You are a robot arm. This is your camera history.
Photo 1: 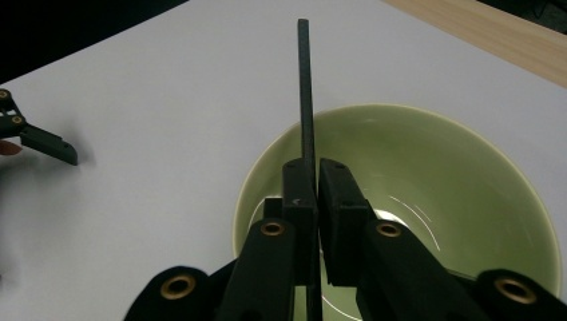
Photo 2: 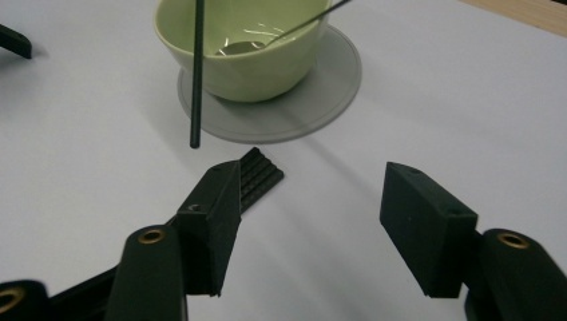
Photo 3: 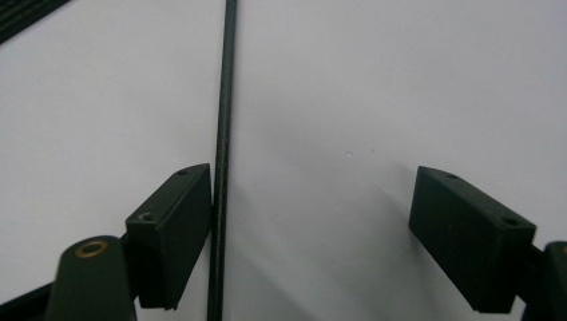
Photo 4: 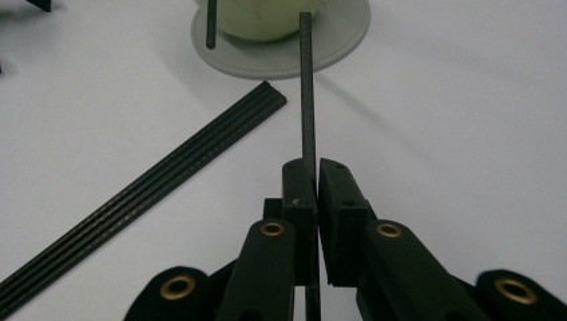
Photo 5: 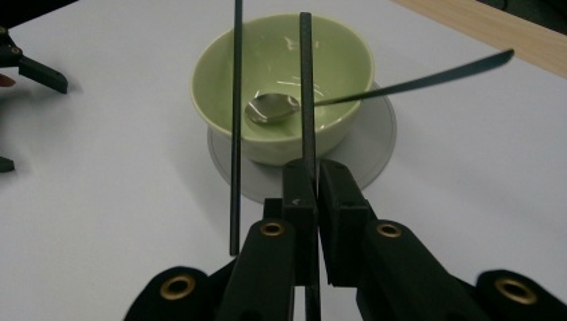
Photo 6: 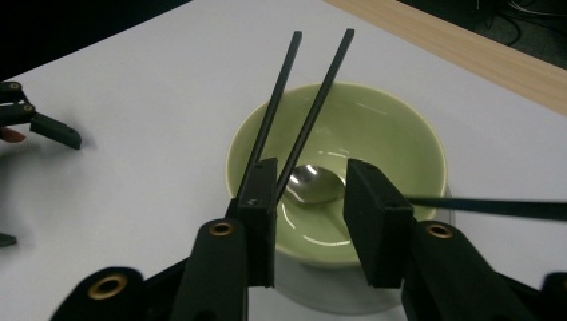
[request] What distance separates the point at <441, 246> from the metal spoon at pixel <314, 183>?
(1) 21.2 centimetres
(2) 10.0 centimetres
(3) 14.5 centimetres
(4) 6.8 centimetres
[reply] (3)
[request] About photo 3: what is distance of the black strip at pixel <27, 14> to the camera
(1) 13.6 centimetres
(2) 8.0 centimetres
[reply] (1)
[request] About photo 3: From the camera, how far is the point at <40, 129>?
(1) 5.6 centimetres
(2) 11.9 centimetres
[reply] (2)
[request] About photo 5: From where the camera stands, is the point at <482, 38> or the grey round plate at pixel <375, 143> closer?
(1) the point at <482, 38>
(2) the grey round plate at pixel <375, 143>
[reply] (2)
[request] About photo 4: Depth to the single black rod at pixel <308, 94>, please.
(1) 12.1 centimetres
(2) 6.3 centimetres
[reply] (1)
